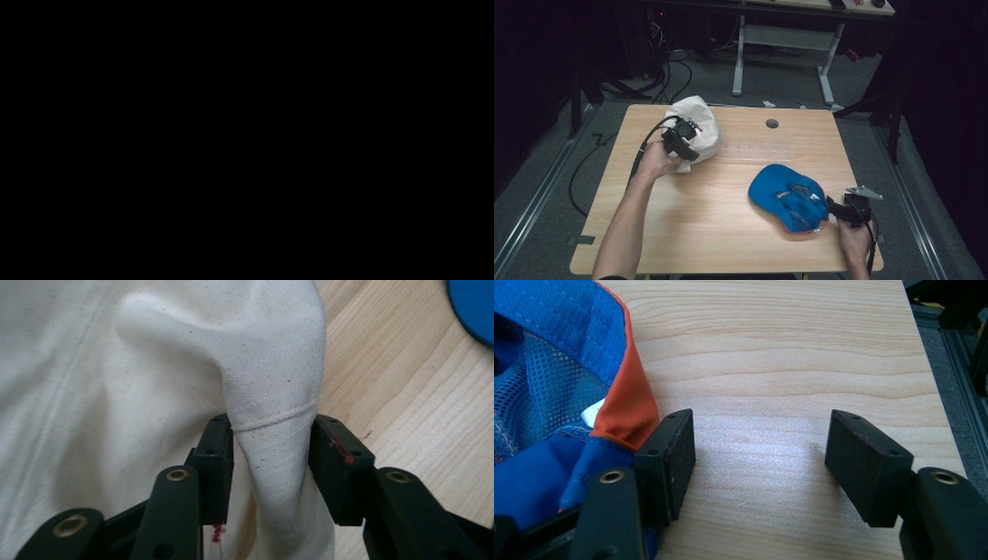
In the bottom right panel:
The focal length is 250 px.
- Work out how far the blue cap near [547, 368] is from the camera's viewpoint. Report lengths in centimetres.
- approximately 10.7 centimetres
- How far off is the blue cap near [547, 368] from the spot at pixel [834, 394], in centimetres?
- approximately 13.0 centimetres
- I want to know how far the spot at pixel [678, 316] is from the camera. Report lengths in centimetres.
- approximately 15.1 centimetres
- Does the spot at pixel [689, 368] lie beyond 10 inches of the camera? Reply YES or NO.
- NO
